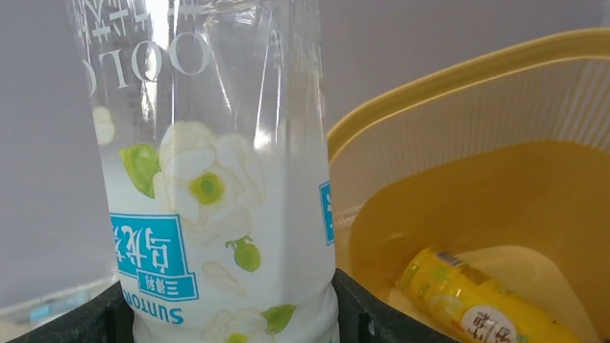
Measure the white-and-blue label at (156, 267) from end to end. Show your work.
Physical size ≈ 1.9 cm
Opposite edges: (148, 216), (161, 298)
Size in pixels = √((161 - 148)² + (298 - 216)²) = 83 px
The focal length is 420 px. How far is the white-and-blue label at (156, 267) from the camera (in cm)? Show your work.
Depth = focal length × physical size / size in pixels = 420 × 1.9 / 83 = 9.6 cm
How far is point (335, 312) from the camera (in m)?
0.11
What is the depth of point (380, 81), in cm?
40.7
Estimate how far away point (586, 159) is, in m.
0.33
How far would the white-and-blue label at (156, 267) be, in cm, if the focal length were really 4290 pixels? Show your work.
Depth = focal length × physical size / size in pixels = 4290 × 1.9 / 83 = 98.2 cm
